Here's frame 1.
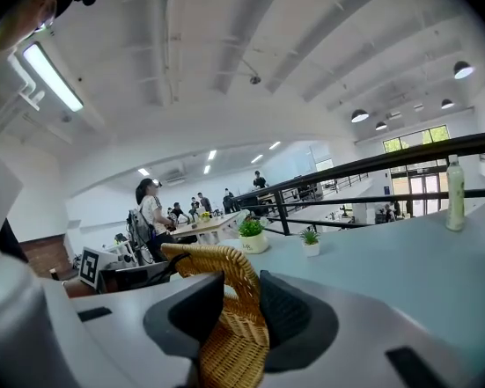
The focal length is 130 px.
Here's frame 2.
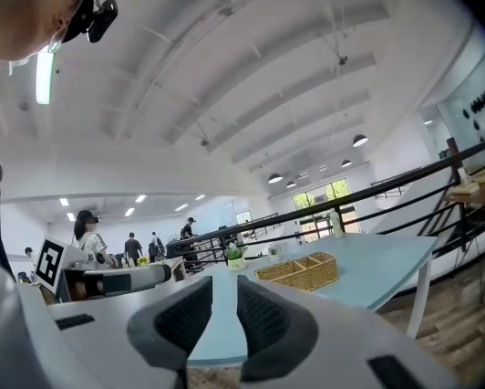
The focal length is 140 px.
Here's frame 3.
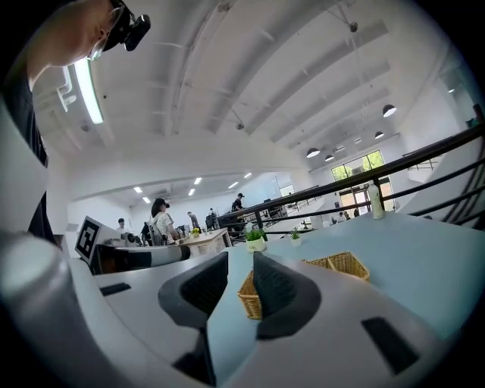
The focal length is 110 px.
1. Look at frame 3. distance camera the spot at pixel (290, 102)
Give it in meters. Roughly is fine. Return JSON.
{"result_m": 2.9}
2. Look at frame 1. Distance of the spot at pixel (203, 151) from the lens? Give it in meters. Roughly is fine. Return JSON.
{"result_m": 2.7}
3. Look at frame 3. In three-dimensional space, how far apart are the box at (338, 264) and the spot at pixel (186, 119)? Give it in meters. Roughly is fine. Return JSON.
{"result_m": 3.6}
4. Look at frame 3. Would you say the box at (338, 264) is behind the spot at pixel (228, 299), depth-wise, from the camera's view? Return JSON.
{"result": false}
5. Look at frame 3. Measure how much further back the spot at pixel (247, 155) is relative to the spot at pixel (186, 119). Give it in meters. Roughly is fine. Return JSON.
{"result_m": 1.3}
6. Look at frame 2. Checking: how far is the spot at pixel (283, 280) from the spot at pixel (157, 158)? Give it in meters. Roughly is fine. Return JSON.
{"result_m": 3.4}
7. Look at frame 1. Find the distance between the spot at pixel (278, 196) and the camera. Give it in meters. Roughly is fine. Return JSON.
{"result_m": 1.4}
